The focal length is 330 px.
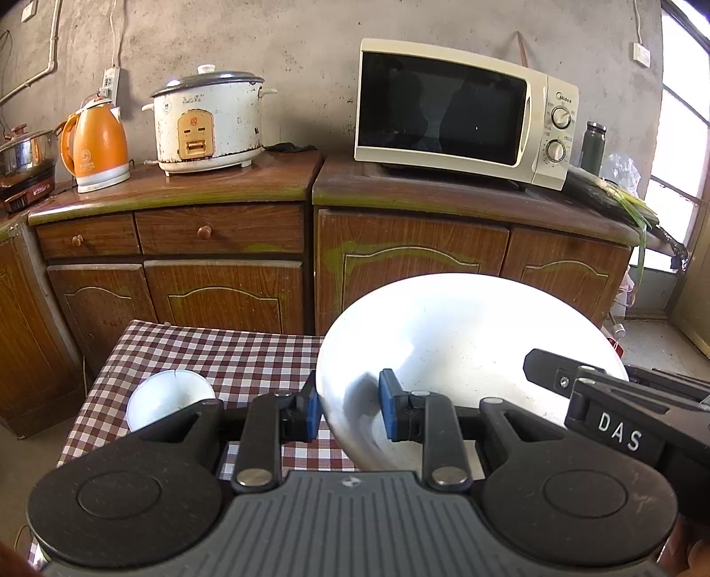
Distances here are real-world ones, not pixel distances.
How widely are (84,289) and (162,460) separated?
2.867 feet

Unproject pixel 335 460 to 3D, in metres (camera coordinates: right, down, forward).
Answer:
(-0.023, 0.205, 0.397)

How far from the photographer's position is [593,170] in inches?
27.24

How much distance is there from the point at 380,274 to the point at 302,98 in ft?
2.08

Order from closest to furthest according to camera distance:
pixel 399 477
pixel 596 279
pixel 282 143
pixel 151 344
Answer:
pixel 399 477
pixel 151 344
pixel 596 279
pixel 282 143

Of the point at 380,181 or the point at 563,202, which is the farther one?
the point at 563,202

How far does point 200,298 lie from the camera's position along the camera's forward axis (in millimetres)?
671

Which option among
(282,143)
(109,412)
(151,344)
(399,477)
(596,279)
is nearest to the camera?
(399,477)

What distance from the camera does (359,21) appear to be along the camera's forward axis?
0.71 meters

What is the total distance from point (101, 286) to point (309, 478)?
84.2 centimetres

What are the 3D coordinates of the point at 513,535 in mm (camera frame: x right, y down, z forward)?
(28, 40, 42)

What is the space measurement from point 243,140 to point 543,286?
0.74m

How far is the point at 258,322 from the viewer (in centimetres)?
70.6

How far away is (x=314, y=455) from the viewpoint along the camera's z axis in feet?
1.31

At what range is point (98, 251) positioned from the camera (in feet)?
1.96

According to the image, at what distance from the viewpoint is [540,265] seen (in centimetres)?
61.4

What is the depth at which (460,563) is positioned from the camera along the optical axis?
0.04 metres

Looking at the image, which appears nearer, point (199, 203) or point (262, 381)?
point (262, 381)

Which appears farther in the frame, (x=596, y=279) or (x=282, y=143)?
(x=282, y=143)

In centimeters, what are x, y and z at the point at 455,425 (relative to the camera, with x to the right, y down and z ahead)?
(2.8, 3.3, 8.3)

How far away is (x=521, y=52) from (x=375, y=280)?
89.7 cm

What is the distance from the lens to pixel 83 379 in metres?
0.80

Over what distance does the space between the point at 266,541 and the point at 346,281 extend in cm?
60.4
